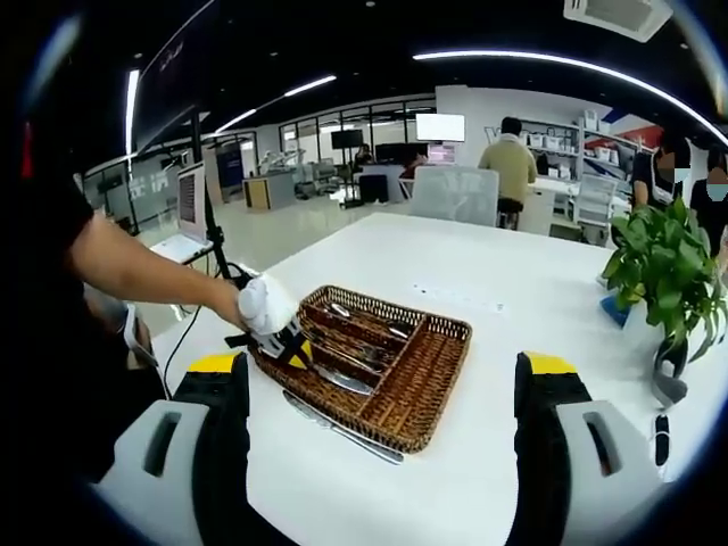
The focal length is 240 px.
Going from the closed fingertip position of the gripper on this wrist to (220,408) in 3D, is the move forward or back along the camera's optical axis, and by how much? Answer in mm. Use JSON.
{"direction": "back", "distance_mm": 71}

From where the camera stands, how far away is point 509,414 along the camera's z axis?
0.884ft

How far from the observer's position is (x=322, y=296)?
1.821ft

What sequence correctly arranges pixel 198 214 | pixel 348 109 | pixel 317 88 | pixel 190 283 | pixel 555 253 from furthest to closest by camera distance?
pixel 348 109, pixel 317 88, pixel 555 253, pixel 198 214, pixel 190 283

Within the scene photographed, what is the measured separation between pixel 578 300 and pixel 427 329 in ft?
1.48

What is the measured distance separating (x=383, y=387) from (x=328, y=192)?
5.85 metres

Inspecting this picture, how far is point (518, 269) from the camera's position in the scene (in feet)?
2.17

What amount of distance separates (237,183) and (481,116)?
20.426 ft

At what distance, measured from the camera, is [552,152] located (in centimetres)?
355.7

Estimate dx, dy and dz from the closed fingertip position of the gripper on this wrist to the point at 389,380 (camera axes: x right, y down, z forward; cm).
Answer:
(1.0, 14.2, 21.0)

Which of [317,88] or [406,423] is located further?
[317,88]

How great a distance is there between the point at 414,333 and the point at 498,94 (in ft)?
17.48

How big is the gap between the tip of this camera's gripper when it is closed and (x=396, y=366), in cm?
25.9

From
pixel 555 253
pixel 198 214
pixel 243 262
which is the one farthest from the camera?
pixel 243 262

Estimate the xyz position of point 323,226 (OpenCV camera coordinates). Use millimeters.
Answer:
(-833, -425, 3765)

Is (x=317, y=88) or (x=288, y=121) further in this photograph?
(x=288, y=121)

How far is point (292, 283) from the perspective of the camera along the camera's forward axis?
68.0 centimetres

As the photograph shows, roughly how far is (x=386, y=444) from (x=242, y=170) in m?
6.88

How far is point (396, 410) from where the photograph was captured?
309 mm

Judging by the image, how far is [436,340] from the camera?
442 millimetres

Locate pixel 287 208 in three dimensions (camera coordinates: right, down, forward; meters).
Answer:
(-1.980, -1.003, 5.071)

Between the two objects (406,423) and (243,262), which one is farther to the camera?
(243,262)

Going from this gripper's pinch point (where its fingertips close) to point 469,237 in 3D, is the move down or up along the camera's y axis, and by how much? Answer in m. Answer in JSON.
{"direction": "up", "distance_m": 0.121}

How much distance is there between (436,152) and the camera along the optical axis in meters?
2.90

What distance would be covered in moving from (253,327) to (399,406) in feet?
0.80

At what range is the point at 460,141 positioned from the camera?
2746mm

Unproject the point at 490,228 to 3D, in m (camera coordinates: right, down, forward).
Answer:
(0.522, -0.116, 1.006)
